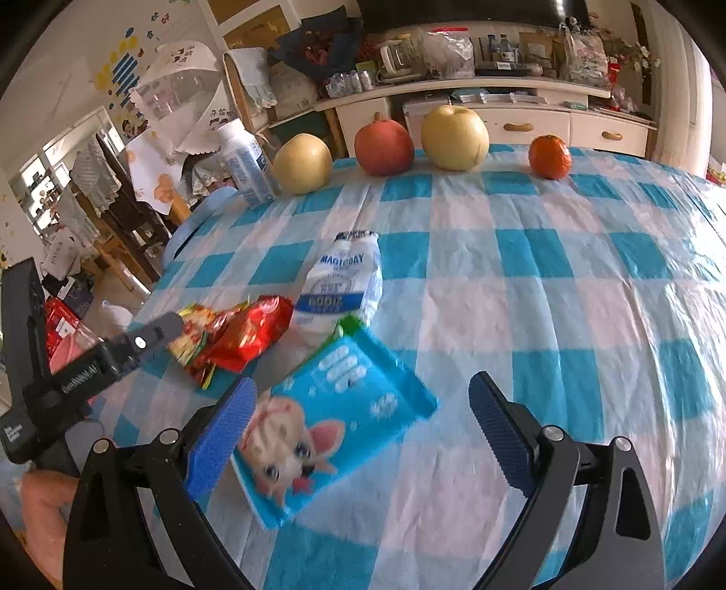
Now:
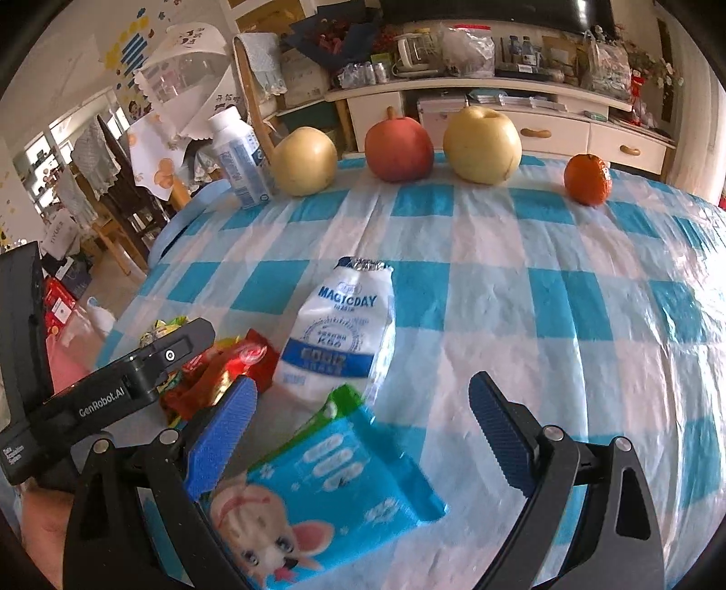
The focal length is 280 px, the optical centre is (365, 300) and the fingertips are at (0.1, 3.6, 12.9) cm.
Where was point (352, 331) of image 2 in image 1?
[346, 279]
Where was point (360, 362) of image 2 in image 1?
[354, 299]
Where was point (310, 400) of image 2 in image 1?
[319, 331]
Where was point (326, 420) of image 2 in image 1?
[335, 337]
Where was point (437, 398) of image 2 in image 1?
[424, 327]
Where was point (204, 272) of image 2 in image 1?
[220, 261]
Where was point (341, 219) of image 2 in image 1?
[338, 208]
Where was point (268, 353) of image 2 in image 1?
[282, 302]
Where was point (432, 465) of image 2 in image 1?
[425, 375]
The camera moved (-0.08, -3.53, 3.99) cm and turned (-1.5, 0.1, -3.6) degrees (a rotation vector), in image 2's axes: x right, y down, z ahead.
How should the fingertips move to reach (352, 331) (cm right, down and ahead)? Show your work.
Match in image 1: (346, 279)
Lens distortion: small
With the camera's turn undone = (346, 279) rotated by (1.5, -0.1, 3.6) degrees = (347, 270)
Parallax in y = 270 - 331 = -61 px
Pixels from centre = 270 - 300 = -30 px
Depth = (focal length * move down - pixels from centre * move ahead) / parallax = (280 * (-3.53) - (-30) * 3.99) / (-61) = (-988.4 - (-119.7)) / (-61) = -868.7 / (-61) = 14.2 cm
Right of the camera = (x - centre x) * depth / focal length = (352 - 365) * 14.2 / 280 = -0.7 cm
Down from the camera = (y - centre y) * depth / focal length = (331 - 300) * 14.2 / 280 = 1.6 cm
Offset = (right, down, depth) - fingertips = (-0.7, 1.6, 14.2) - (0.1, 3.6, 12.9) = (-0.8, -2.0, 1.3) cm
Between the fingers? no
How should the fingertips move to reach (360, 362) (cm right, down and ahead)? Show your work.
Match in image 1: (354, 299)
Lens distortion: small
With the camera's turn undone = (354, 299) rotated by (1.5, -0.1, 3.6) degrees = (354, 291)
Parallax in y = 291 - 362 = -71 px
Pixels from centre = 291 - 300 = -9 px
Depth = (focal length * move down - pixels from centre * move ahead) / parallax = (280 * (-3.53) - (-9) * 3.99) / (-71) = (-988.4 - (-35.91)) / (-71) = -952.49 / (-71) = 13.4 cm
Right of the camera = (x - centre x) * depth / focal length = (360 - 365) * 13.4 / 280 = -0.2 cm
Down from the camera = (y - centre y) * depth / focal length = (362 - 300) * 13.4 / 280 = 3.0 cm
Offset = (right, down, depth) - fingertips = (-0.2, 3.0, 13.4) - (0.1, 3.6, 12.9) = (-0.3, -0.6, 0.5) cm
Between the fingers? maybe
